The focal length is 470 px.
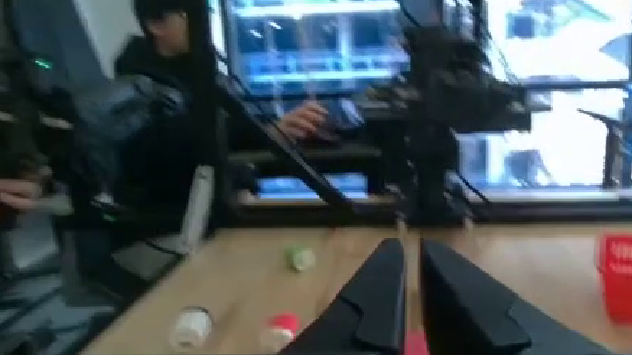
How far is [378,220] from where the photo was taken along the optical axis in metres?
0.772

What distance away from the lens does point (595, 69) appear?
309.2 cm

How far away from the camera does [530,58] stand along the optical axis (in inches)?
128.30

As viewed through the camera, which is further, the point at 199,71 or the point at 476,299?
the point at 199,71

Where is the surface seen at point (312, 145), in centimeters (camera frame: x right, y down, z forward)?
(-0.4, -7.6, 109.6)

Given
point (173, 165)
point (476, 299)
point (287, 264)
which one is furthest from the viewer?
point (173, 165)

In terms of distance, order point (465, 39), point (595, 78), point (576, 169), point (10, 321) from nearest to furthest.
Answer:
1. point (465, 39)
2. point (10, 321)
3. point (576, 169)
4. point (595, 78)

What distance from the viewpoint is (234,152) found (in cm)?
81.2

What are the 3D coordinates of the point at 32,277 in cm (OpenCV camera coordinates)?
(-155.6, 55.6, 278.6)

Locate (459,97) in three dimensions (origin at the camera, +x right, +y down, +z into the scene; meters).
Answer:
(0.173, -0.096, 0.543)

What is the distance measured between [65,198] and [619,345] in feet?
2.824

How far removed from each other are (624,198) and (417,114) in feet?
1.514

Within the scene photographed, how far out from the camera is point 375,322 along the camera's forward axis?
6.6cm

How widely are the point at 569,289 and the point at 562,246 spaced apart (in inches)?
5.18

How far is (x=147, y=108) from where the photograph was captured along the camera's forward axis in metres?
0.924

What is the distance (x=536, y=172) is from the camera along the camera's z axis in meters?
2.980

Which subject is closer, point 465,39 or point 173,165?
point 465,39

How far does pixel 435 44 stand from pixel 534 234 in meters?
0.325

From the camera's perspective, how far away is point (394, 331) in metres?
0.064

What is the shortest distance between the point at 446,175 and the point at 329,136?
417 mm

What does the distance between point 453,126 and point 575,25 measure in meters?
3.279

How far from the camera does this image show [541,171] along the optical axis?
2958mm

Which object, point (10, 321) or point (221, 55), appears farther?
point (10, 321)
